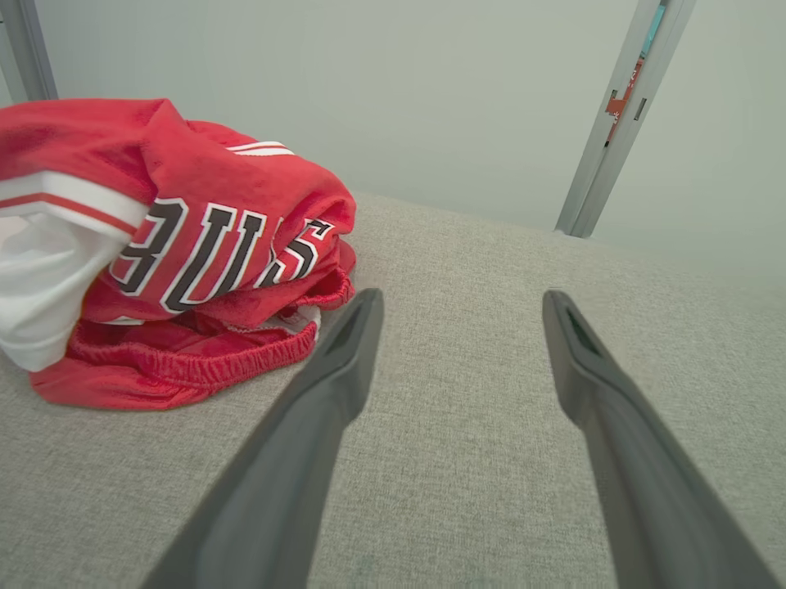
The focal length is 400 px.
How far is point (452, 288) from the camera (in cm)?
31.7
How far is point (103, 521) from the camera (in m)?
0.157
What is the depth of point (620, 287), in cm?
37.0
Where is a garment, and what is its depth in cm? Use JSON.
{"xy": [157, 258], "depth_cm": 16.8}
